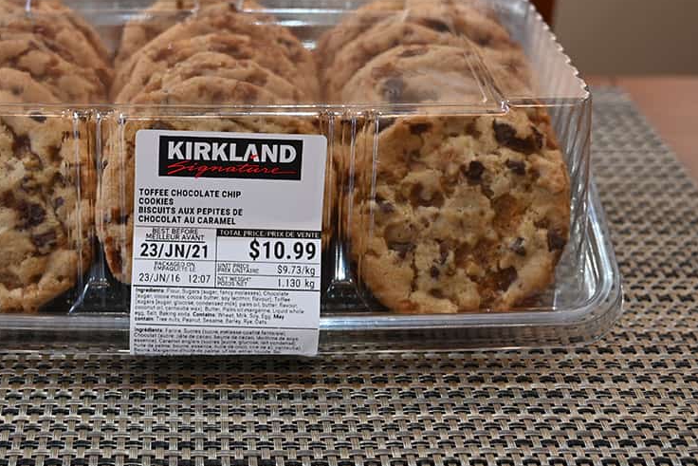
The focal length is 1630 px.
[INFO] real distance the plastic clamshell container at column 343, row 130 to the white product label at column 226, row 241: 6.4 cm
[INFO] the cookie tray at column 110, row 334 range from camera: 61.7 cm
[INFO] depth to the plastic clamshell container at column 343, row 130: 62.2 cm
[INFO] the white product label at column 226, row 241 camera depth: 60.3 cm
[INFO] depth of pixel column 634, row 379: 61.6 cm
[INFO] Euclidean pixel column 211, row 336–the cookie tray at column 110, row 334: 4.0 cm
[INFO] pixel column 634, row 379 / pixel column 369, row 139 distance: 13.5 cm
